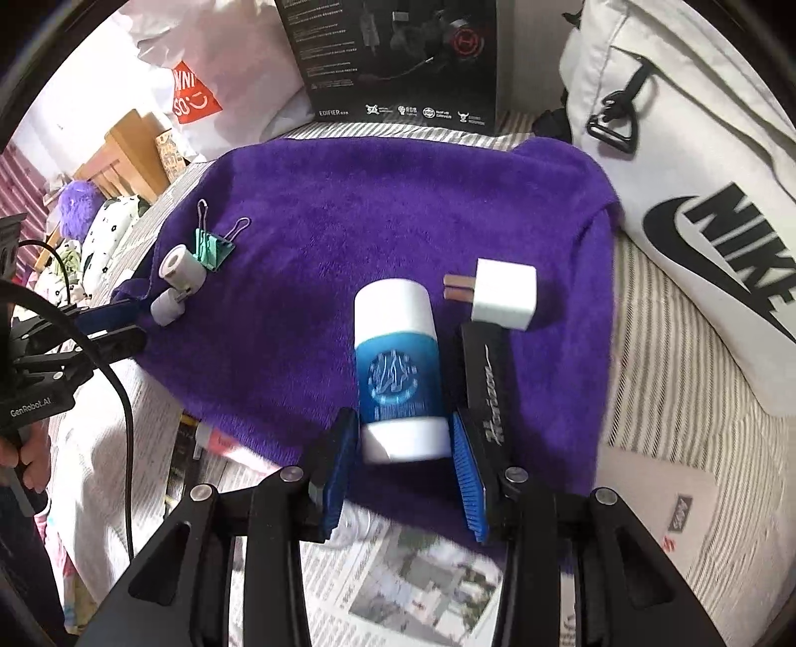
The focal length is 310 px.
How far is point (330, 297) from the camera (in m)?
0.174
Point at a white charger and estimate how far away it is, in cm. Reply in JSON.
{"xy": [505, 294], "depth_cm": 13.0}
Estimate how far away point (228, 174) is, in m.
0.231
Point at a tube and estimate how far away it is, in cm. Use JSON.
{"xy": [398, 378], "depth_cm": 11.2}
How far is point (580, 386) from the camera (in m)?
0.111
